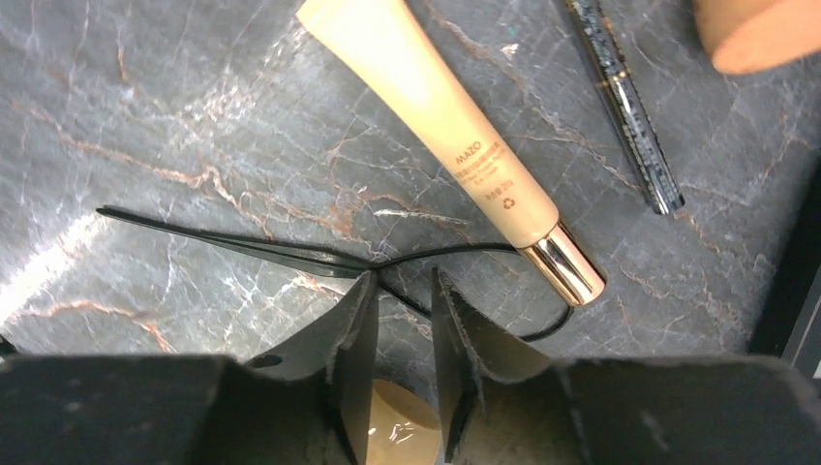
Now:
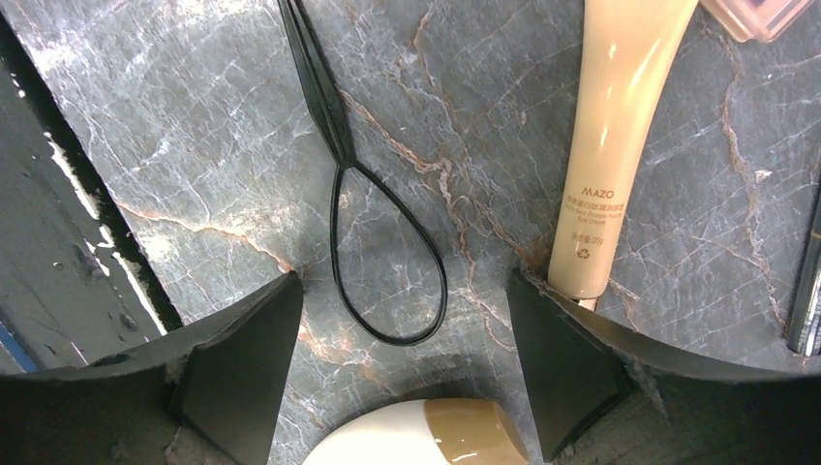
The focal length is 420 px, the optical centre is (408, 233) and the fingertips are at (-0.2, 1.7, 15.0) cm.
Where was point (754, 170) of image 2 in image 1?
[498, 49]
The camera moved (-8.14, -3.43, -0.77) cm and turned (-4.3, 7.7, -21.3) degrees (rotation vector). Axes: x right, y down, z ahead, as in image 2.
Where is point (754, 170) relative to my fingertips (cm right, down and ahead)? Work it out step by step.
Same point in image 1: (498, 49)
Lens distortion: small
Corrected for the turn = (498, 49) rotated by (4.3, -7.7, 21.3) degrees = (510, 53)
Parallax in x = 510 - 754 = -244 px
Pixels from centre = 510 - 408 = 102 px
Depth = (focal length * move right - pixels from centre * move ahead) / parallax = (420 * (-8.14) - 102 * (-0.77)) / (-244) = (-3418.8 - (-78.54)) / (-244) = -3340.26 / (-244) = 13.7 cm
Right of the camera = (x - centre x) * depth / focal length = (754 - 408) * 13.7 / 420 = 11.3 cm
Down from the camera = (y - centre y) * depth / focal length = (170 - 233) * 13.7 / 420 = -2.1 cm
From the fingertips = (right, down, depth) - fingertips = (11.3, -2.1, 13.7) - (-0.2, 1.7, 15.0) = (11.5, -3.8, -1.3) cm
Would the fingertips close on that exact spot? no
